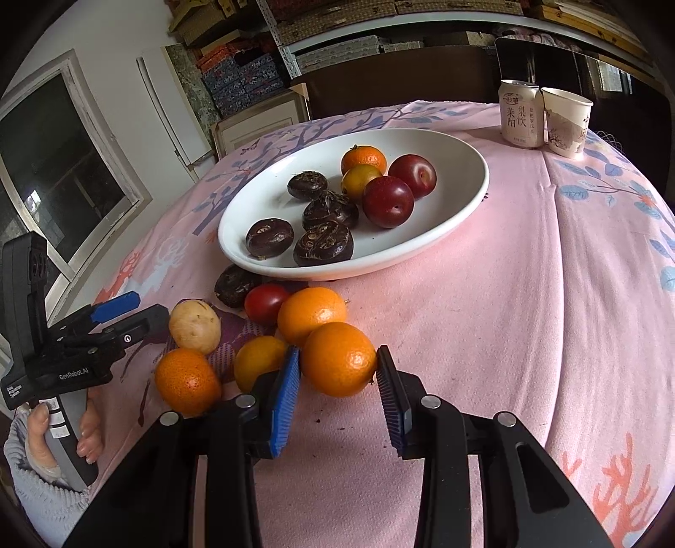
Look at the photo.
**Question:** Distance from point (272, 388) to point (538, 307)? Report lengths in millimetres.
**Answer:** 148 millimetres

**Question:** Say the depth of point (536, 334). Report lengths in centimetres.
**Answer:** 11.2 centimetres

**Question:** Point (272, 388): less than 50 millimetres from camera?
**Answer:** No

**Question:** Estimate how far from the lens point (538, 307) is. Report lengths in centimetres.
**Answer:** 12.1 centimetres

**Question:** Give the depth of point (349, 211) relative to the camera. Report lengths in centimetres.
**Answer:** 19.7 centimetres

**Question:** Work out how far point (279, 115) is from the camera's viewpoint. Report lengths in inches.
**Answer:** 41.0 inches

